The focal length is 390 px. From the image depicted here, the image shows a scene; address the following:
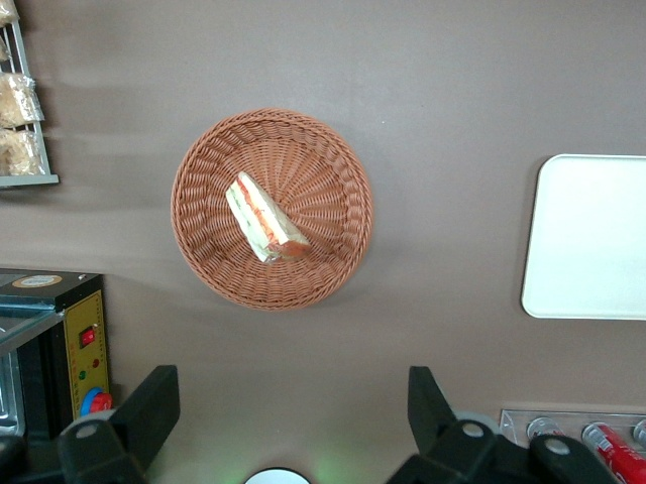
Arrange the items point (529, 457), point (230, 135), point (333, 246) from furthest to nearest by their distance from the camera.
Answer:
point (333, 246) → point (230, 135) → point (529, 457)

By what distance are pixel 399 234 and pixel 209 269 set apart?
30.1 centimetres

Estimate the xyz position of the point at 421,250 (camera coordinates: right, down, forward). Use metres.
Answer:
(0.154, 0.005, 0.631)

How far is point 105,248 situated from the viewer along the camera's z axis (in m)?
0.635

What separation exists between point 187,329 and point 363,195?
376 mm

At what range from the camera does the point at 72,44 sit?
0.568 metres

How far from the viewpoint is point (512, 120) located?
586 millimetres

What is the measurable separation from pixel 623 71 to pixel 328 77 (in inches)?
16.94

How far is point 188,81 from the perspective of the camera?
22.73 inches

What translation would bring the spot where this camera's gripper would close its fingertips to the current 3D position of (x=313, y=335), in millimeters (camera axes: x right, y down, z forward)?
(-9, 97, 501)

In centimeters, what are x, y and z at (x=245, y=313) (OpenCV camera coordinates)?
(-13.4, 11.1, 65.8)

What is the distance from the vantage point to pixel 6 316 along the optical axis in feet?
1.723

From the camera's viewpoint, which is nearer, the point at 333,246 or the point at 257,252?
the point at 257,252

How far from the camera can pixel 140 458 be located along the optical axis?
11.7 cm

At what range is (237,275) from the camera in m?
0.618

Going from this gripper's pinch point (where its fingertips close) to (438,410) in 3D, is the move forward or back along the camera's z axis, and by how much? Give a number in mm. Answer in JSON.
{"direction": "back", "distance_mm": 49}

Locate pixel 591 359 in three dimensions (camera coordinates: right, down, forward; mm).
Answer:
(459, 194, 670)

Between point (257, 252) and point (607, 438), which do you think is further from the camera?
point (607, 438)

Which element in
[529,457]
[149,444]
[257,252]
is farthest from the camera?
[257,252]

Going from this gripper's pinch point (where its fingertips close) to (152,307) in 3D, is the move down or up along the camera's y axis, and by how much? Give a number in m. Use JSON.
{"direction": "down", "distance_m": 0.048}

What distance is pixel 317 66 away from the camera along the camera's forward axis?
57.2 cm

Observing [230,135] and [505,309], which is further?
[505,309]

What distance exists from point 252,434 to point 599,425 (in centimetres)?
61.6

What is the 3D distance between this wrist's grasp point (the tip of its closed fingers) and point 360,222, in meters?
0.428

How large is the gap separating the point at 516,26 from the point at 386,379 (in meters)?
0.586

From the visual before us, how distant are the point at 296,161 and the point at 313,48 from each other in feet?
0.538

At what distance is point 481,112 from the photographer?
584 mm
